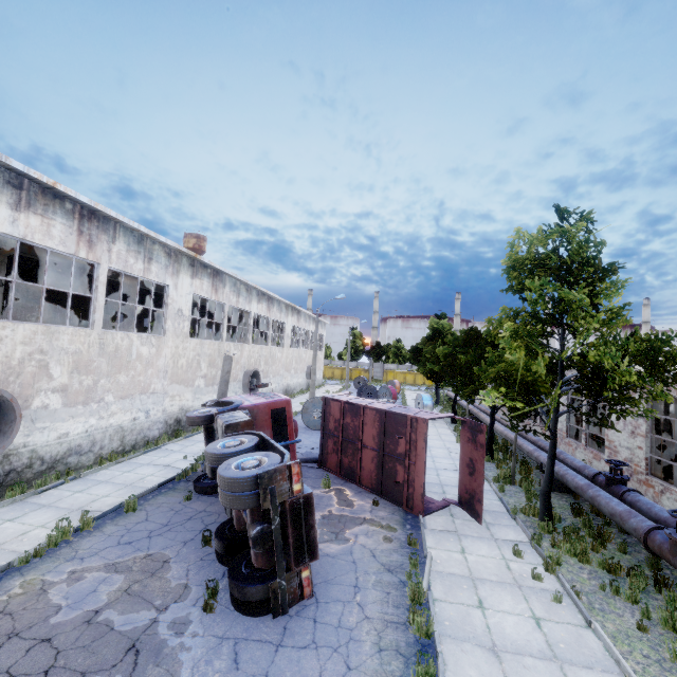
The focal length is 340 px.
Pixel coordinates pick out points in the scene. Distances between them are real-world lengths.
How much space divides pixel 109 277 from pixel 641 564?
2318 centimetres

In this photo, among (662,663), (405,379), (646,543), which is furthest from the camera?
(405,379)

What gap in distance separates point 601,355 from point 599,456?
9.36m

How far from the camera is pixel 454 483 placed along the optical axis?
13.9 meters

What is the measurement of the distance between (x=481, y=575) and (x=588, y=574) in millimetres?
2759

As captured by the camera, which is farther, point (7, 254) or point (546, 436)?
point (7, 254)

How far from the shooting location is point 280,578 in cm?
610

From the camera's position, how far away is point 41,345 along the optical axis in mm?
11336

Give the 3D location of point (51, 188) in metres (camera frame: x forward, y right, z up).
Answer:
(11.21, -9.51, 4.96)

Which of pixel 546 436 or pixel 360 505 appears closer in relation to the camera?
pixel 546 436

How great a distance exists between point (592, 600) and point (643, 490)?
27.3ft

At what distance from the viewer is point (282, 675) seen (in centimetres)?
523

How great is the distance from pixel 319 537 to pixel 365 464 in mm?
3861

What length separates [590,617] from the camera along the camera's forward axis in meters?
6.67

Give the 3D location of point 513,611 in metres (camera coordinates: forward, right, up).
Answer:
(6.89, 3.56, -5.56)

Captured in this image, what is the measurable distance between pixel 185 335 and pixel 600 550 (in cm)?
1935

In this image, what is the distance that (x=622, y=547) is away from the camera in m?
9.37

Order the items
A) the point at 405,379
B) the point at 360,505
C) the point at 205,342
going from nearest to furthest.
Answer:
1. the point at 360,505
2. the point at 205,342
3. the point at 405,379

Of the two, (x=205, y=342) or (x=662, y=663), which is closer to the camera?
(x=662, y=663)

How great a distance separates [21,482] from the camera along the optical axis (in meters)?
10.6

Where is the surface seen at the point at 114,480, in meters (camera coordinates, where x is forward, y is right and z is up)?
(12.16, -8.03, -5.11)

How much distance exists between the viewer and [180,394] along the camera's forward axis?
18.7 metres

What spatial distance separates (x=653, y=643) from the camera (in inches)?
248
